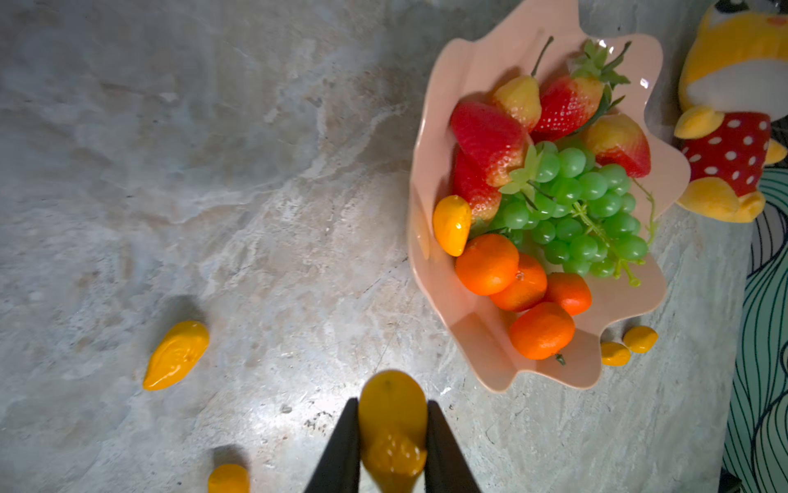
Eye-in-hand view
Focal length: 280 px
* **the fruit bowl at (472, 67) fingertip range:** 184 mm.
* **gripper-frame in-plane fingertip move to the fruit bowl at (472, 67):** Right 55 mm, then up 107 mm.
